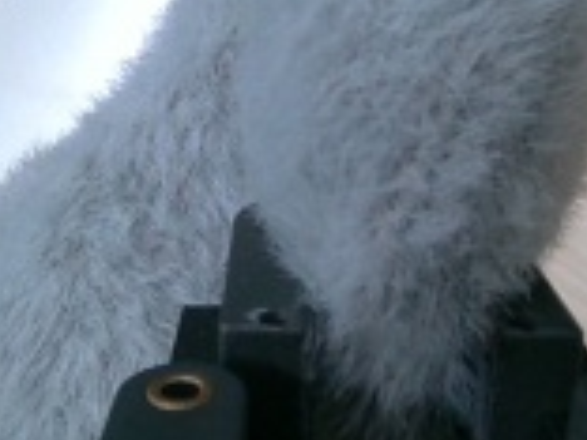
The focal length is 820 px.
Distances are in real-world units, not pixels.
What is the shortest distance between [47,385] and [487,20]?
0.232 ft

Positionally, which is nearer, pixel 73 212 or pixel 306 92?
pixel 306 92

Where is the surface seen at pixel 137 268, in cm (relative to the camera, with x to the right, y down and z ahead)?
(-2.0, 0.6, 10.6)

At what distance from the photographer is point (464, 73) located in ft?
0.261

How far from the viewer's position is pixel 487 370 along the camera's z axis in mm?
80

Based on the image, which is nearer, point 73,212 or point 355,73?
point 355,73

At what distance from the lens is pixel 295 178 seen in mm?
88

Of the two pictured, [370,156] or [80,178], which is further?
[80,178]

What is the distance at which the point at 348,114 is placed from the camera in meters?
0.084

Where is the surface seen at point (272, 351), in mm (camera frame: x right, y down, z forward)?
(-2, 12, 76)

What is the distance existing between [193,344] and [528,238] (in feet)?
0.118

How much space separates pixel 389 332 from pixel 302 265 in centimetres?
1.2

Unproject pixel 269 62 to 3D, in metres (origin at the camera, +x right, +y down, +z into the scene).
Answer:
(-0.003, -0.018, 0.091)

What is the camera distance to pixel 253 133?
0.306 feet

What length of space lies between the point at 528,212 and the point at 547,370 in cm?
1.6

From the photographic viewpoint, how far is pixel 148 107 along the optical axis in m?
0.111

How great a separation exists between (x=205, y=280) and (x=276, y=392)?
27mm

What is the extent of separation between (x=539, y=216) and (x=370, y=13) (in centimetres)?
2.7

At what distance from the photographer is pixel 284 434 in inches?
3.06

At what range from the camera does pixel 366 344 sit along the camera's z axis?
0.276 ft

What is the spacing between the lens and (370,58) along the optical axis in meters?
0.082
